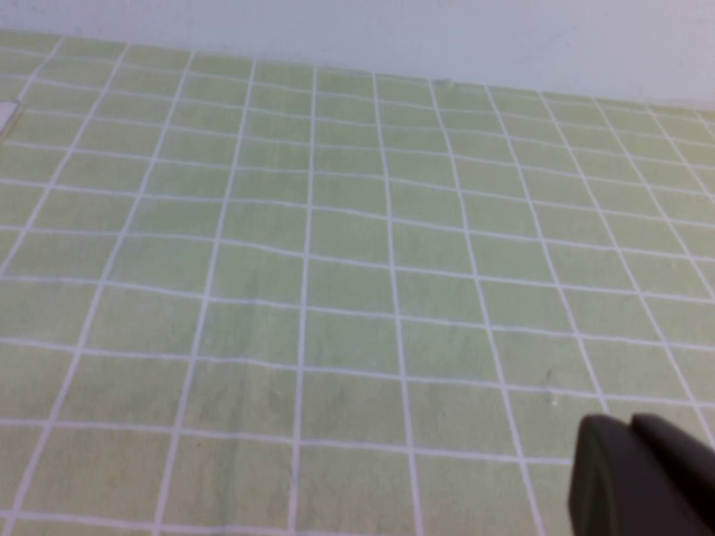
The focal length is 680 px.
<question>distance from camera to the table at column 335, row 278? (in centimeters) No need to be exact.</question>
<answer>38 cm</answer>
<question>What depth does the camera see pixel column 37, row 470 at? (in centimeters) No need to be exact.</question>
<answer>27 cm</answer>
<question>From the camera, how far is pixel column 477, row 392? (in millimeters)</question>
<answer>335 mm</answer>
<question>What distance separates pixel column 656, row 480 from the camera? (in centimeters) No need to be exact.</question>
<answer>9 cm</answer>
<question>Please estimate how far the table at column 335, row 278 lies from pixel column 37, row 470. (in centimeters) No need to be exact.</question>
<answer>18 cm</answer>
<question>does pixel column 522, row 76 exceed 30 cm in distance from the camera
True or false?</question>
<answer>true</answer>
